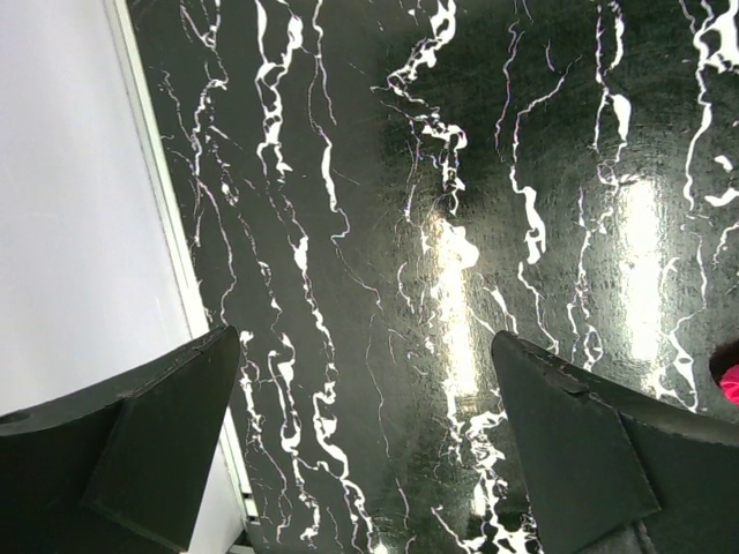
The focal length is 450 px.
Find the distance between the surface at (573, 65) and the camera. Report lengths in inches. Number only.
10.7

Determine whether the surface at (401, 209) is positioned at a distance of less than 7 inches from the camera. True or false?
False

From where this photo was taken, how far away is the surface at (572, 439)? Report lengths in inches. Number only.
3.6

